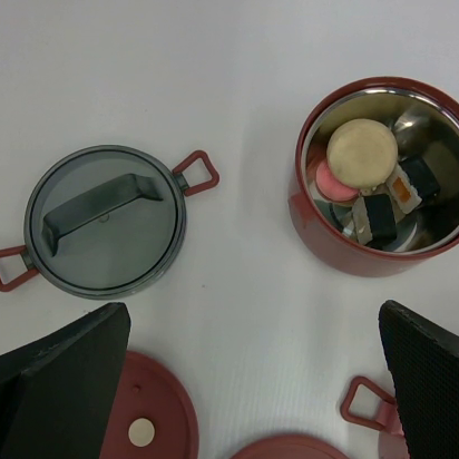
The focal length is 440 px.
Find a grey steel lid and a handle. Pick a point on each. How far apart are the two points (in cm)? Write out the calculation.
Grey steel lid: pixel (104, 227), depth: about 38.7 cm
Handle: pixel (12, 251), depth: about 38.5 cm
Difference across the image: about 8.4 cm
Depth difference = 38.7 - 38.5 = 0.2 cm
Total distance = sqrt(difference across the image^2 + depth difference^2) = sqrt(8.4^2 + 0.2^2) = 8.4 cm
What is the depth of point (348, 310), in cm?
38.3
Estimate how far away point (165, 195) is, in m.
0.393
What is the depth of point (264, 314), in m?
0.382
